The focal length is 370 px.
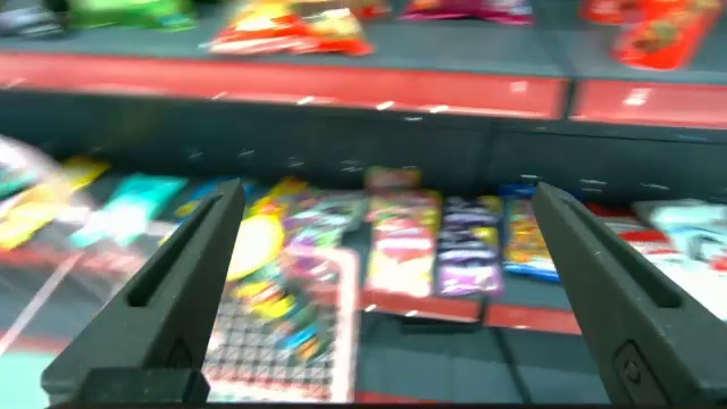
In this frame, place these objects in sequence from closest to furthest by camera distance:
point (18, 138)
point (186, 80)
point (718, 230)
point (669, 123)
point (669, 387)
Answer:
point (669, 387) → point (669, 123) → point (186, 80) → point (718, 230) → point (18, 138)

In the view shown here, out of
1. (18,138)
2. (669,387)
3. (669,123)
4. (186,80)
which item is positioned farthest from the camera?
(18,138)

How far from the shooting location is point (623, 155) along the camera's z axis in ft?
2.50

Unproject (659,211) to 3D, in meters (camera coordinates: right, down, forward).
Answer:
(0.592, -0.002, 0.731)

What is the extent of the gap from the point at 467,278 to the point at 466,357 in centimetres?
43.4

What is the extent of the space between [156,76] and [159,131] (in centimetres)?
49.2

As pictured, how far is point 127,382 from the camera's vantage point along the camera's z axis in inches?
2.42

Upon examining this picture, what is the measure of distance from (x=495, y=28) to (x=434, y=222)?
15.04 inches

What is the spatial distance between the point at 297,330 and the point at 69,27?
0.52 metres

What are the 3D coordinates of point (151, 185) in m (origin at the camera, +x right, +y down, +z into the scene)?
(-0.495, -0.063, 0.861)

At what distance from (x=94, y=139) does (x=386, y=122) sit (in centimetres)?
73.4

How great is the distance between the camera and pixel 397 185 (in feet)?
2.86

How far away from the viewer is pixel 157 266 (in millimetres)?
87

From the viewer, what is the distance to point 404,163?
846 millimetres

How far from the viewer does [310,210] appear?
0.82m

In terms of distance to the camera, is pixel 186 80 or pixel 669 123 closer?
pixel 669 123

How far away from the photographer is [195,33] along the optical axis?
48.8cm

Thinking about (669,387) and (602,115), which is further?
(602,115)

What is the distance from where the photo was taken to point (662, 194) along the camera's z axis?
0.81 m

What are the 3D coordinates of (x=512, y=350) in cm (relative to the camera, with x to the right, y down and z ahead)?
(41.3, 38.0, 101.3)

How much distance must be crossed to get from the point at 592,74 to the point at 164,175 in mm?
932

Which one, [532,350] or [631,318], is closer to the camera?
[631,318]

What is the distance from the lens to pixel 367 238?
0.77 meters
